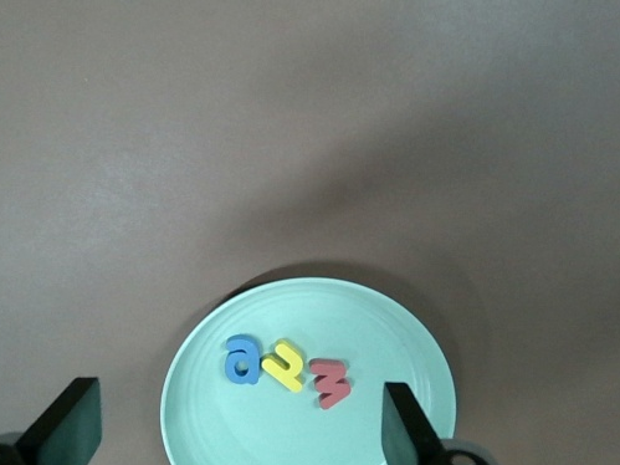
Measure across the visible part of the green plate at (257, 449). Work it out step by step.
Real size ≈ 19.6 cm
Edges: (162, 397), (455, 397)
Apparent size = 455 - 162 = 293 px
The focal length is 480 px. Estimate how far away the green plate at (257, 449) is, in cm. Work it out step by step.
Depth = focal length × real size / apparent size = 480 × 19.6 / 293 = 32.1 cm
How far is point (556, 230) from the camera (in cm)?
32.9
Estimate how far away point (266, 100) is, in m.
0.311
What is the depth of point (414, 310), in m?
0.338
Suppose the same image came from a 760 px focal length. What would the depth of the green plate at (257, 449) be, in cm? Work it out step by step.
Depth = focal length × real size / apparent size = 760 × 19.6 / 293 = 50.8 cm
